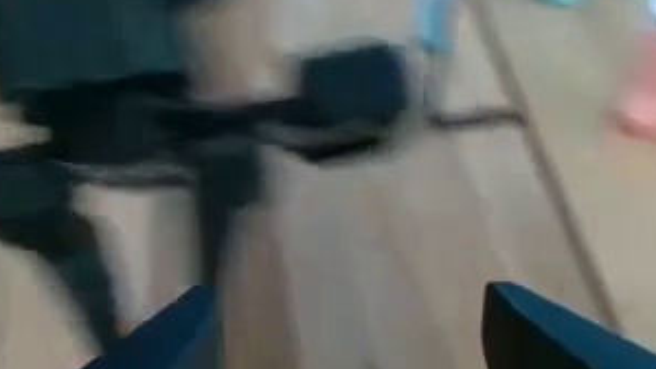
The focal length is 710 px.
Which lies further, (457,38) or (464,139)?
(457,38)

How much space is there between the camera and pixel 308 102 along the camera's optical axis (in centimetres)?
23.7

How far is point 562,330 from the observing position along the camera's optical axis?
88mm

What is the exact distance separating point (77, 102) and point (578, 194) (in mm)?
203

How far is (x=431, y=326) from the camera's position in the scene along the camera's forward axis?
0.427m

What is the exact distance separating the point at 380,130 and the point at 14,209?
118 millimetres

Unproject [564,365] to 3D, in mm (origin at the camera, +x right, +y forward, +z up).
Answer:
(27, 81, -20)

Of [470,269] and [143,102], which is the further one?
[470,269]

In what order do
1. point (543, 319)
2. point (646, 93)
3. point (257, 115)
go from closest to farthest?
point (543, 319) < point (257, 115) < point (646, 93)

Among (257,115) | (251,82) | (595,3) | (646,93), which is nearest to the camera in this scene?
(257,115)

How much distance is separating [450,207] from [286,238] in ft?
0.364

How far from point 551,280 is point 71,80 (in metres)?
0.338

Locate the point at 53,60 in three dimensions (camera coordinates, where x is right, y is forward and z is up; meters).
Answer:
(-0.077, 0.196, 0.035)

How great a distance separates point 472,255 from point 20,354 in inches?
11.15

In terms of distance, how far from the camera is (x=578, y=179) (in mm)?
305

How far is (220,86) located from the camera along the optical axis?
54.1 cm

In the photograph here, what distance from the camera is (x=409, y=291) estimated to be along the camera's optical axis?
44.0 cm

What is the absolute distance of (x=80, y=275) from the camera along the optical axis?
0.211 meters

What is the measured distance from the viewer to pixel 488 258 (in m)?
0.454

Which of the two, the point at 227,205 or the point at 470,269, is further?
the point at 470,269

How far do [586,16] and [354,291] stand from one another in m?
0.203

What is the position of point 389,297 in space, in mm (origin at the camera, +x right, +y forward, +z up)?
(37, 438, -69)

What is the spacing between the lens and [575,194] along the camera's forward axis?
0.984ft
